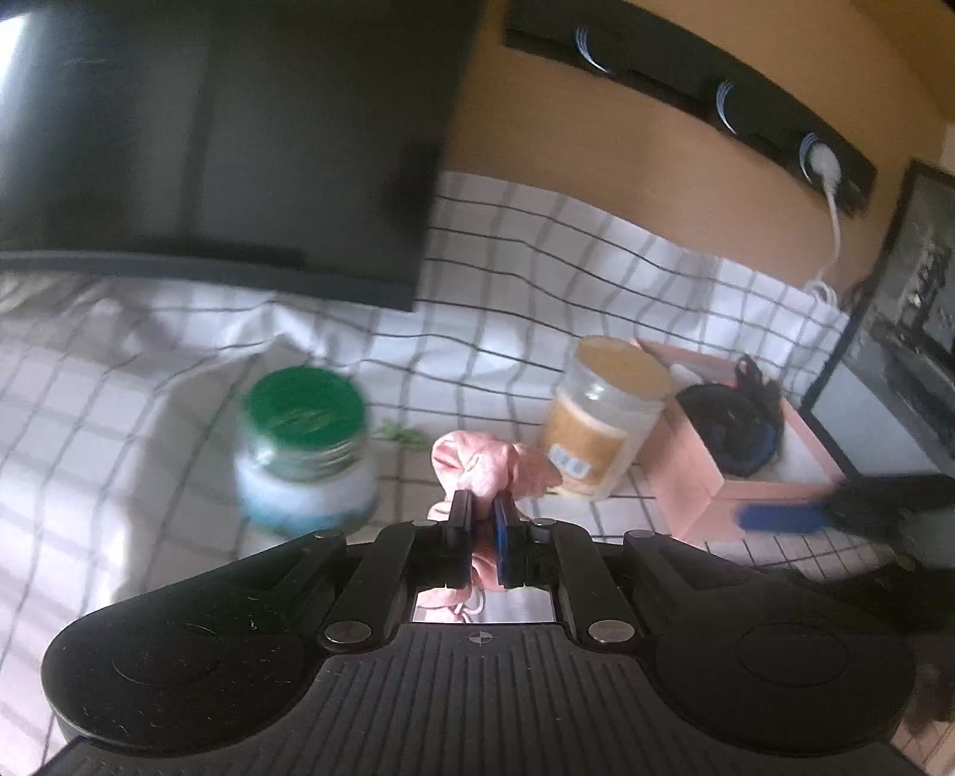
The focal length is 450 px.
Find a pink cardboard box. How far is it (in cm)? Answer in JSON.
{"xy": [693, 478], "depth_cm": 29.8}
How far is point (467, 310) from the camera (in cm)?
39.4
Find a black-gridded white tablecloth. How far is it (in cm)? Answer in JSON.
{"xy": [538, 287], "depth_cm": 42.2}
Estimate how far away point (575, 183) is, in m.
0.398
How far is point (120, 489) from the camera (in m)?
0.182
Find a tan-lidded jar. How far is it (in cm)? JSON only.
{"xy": [603, 418], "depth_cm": 27.9}
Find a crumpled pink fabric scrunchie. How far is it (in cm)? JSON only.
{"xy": [487, 463], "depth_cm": 14.5}
